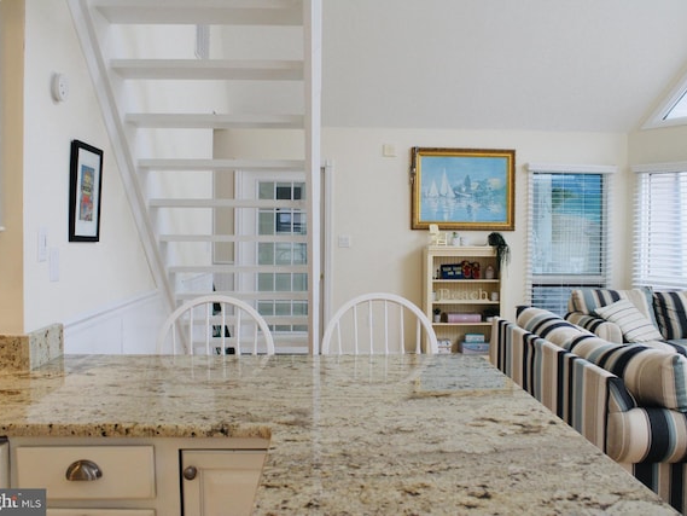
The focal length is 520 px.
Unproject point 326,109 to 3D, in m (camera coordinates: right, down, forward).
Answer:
(-0.16, -1.39, 4.93)

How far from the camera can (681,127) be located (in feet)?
16.2

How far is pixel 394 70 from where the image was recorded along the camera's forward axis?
4.61 m

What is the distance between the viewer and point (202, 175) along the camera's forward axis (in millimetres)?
4000

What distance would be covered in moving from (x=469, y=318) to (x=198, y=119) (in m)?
3.47

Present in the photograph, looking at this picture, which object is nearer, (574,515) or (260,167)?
(574,515)

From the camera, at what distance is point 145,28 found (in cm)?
279

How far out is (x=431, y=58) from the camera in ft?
14.8

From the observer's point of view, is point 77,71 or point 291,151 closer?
point 77,71

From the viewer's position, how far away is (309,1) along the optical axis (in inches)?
76.2

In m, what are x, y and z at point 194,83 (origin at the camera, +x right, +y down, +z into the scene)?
(-1.10, -1.29, 3.90)

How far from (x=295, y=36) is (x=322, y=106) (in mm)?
719

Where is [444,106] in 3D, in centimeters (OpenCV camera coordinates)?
(96, -142, 493)

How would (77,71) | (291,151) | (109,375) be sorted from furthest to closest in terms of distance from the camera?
(291,151)
(77,71)
(109,375)

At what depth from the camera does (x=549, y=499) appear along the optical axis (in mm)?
833

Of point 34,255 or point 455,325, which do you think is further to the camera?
point 455,325

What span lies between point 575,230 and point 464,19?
2419 millimetres

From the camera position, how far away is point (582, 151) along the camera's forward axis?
5.28m

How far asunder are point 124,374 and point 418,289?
3.86 m

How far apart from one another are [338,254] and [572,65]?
269 cm

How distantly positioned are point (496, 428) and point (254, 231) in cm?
433

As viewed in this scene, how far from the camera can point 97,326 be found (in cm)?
209

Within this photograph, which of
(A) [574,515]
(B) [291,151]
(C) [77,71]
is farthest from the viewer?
(B) [291,151]
